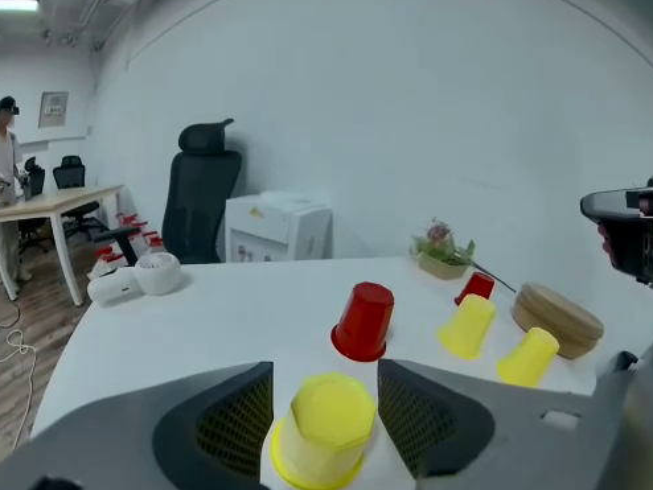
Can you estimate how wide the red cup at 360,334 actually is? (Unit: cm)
6 centimeters

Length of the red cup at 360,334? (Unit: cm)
9 centimeters

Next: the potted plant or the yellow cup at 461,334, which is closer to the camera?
the yellow cup

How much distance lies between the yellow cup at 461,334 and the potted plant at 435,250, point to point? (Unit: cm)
34 centimeters

